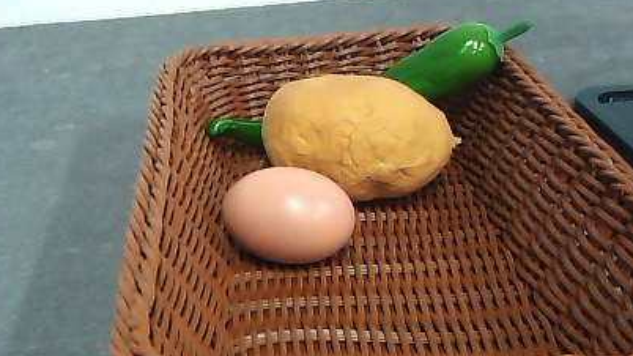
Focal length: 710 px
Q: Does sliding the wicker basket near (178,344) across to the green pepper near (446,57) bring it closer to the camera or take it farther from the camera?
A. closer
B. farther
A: B
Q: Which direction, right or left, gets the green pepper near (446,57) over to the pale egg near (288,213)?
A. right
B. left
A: B
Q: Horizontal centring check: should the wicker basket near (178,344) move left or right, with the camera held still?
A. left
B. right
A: B
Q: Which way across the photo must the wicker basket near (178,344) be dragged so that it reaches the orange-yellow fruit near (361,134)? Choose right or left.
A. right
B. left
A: A
